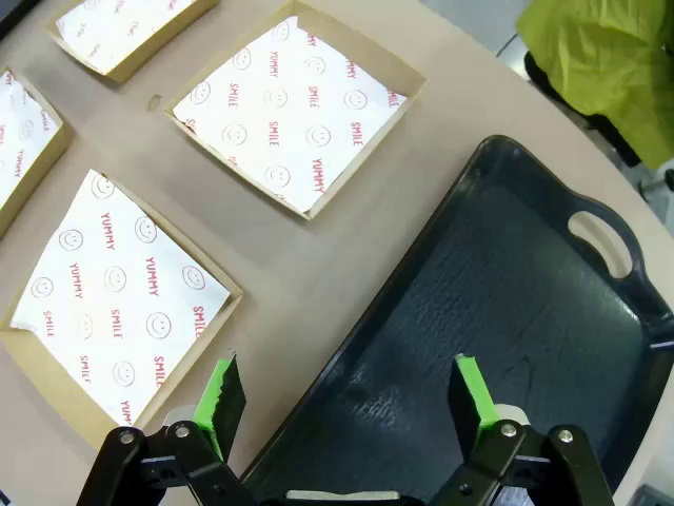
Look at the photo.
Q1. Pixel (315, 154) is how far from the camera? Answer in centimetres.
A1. 26.5 centimetres

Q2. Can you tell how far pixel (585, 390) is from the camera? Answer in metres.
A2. 0.262 metres

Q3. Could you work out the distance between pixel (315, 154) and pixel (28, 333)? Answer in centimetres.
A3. 25.7 centimetres

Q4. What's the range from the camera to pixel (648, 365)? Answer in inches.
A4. 10.7 inches

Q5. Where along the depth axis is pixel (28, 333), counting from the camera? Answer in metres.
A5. 0.216 metres

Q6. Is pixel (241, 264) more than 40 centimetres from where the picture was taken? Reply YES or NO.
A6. NO

